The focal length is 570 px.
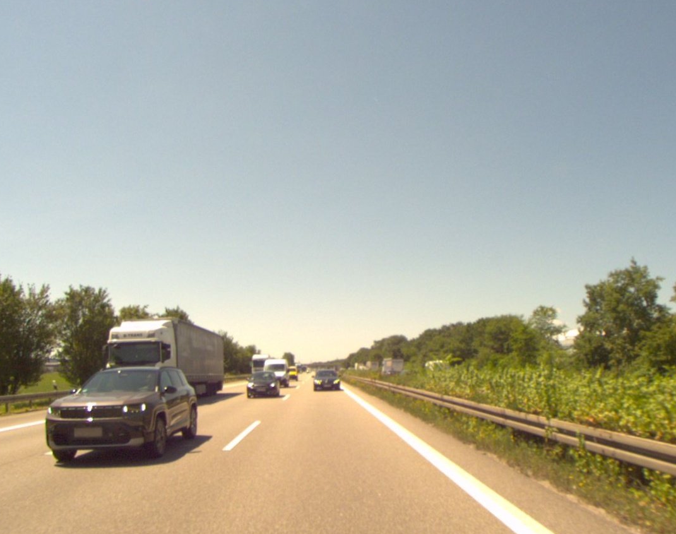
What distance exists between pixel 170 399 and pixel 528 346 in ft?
220

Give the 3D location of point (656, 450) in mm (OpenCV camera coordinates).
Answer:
(3630, 2112, 6430)

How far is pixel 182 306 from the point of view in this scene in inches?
2956

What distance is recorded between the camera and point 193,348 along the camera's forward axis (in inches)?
1176

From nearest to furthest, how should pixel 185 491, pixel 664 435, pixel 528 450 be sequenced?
pixel 664 435, pixel 185 491, pixel 528 450

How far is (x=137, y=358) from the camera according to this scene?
23951 millimetres

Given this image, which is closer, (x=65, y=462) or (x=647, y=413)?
(x=647, y=413)

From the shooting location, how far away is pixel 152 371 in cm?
2379

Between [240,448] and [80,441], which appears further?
[240,448]

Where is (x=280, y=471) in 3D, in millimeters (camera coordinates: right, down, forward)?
(-919, 3252, 8675)

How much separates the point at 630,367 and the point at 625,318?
15.8 feet

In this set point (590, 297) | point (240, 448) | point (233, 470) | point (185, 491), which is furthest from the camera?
point (590, 297)

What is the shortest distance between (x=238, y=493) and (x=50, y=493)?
108 inches

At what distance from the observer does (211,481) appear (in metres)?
7.91

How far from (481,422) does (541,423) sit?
3.15 metres

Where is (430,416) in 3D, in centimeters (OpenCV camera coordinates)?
(260, 428, 1599)

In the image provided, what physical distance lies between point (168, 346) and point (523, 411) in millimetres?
18875

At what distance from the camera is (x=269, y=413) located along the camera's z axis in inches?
798

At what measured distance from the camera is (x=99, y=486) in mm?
7889

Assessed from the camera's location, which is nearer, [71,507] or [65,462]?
[71,507]

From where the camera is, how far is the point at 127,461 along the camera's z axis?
1000 centimetres

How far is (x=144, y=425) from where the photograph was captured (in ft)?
30.3

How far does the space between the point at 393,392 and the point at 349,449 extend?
15713 mm
